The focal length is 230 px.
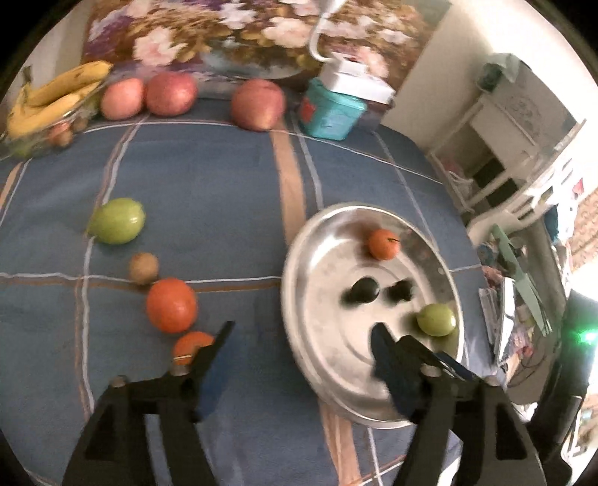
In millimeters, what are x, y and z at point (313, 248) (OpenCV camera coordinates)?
(11, -13, 210)

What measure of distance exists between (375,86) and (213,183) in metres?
0.271

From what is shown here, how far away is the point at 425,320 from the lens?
0.731ft

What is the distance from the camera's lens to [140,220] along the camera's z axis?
15.2cm

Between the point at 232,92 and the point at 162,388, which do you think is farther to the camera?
the point at 232,92

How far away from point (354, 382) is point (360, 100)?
14.55 inches

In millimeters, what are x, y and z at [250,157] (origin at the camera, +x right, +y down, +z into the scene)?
(-60, -121, 243)

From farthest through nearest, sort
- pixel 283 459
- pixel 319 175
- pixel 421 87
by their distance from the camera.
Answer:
1. pixel 421 87
2. pixel 319 175
3. pixel 283 459

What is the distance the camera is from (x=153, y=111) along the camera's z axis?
214 millimetres

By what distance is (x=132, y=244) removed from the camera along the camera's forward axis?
0.516 feet

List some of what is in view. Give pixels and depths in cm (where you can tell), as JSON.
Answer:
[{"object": "green fruit", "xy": [116, 220], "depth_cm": 13.4}, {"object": "blue checked desk", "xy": [209, 179], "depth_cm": 21.2}, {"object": "brown round fruit", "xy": [143, 267], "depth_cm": 14.1}, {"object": "smaller orange", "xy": [192, 345]}]

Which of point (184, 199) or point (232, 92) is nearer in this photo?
point (184, 199)

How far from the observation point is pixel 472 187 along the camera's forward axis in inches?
18.47

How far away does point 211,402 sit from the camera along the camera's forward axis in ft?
0.222

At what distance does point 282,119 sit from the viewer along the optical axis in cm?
31.4

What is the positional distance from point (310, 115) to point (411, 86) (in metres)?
0.307

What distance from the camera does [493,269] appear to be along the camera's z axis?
37.3cm

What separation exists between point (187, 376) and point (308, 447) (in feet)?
0.467
